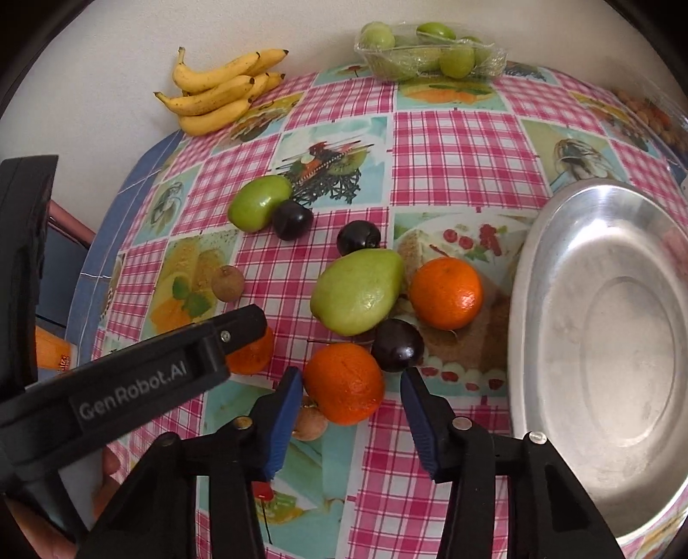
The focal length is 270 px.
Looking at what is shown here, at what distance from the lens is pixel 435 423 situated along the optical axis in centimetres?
7.8

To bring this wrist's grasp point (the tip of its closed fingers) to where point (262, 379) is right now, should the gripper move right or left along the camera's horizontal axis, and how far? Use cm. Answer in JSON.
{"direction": "left", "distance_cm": 5.7}

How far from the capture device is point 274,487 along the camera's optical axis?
0.435 feet

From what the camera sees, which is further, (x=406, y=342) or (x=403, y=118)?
(x=403, y=118)

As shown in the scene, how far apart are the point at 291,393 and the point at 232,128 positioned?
1.288ft

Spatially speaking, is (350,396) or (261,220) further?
(261,220)

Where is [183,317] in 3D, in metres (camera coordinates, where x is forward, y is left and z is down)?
(0.202, 0.146, 0.013)

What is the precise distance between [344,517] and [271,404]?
9.5cm

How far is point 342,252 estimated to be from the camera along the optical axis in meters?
0.158

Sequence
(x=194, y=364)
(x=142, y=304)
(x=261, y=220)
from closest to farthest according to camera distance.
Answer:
(x=194, y=364) → (x=261, y=220) → (x=142, y=304)

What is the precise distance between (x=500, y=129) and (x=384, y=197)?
137mm

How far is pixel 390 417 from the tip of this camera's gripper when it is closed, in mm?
33

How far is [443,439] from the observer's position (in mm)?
71

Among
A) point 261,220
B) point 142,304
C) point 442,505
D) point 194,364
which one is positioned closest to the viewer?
point 194,364

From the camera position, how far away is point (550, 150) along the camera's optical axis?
0.493 feet

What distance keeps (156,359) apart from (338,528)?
0.454 feet

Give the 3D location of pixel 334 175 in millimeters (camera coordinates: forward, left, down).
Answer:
(201, 12, -106)

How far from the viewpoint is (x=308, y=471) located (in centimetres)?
13.2

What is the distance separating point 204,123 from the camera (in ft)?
1.005

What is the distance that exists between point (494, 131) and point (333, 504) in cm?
30.7

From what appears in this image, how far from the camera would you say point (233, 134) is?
291 mm

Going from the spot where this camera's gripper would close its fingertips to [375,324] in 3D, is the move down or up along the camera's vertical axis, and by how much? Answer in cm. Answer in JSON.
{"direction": "up", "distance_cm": 2.6}

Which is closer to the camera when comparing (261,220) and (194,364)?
(194,364)

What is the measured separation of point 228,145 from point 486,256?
1.083ft

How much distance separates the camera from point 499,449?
0.216ft

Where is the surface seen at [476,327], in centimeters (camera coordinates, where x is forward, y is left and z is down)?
(13.4, -7.0, 1.3)

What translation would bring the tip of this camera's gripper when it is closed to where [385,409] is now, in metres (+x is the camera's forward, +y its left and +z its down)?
(0.005, -0.018, 0.021)
